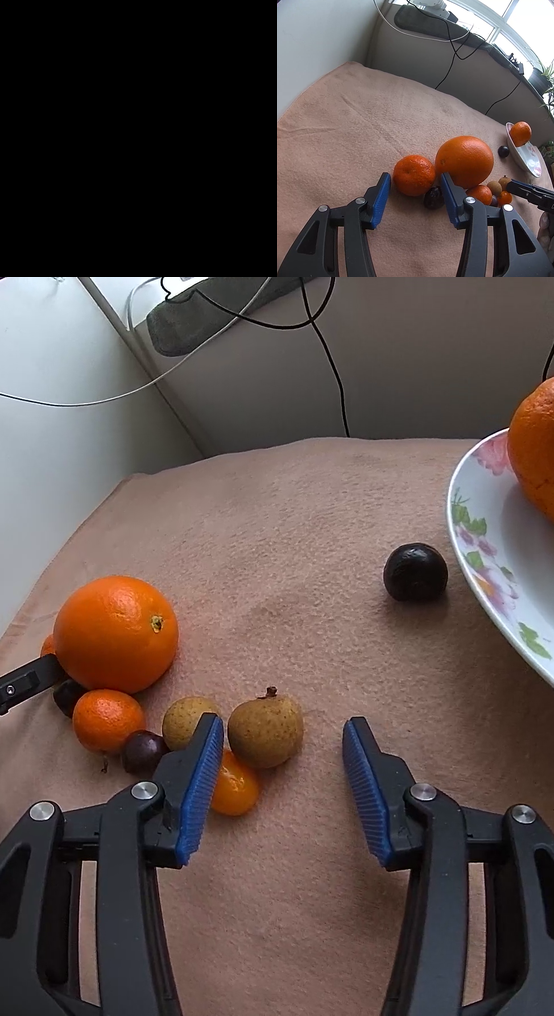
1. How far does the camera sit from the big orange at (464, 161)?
about 12 cm
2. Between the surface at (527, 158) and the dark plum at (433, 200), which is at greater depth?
the surface at (527, 158)
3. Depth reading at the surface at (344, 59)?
about 23 cm
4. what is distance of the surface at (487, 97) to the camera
about 44 cm
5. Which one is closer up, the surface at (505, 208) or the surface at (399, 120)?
the surface at (505, 208)
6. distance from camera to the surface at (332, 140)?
about 13 cm
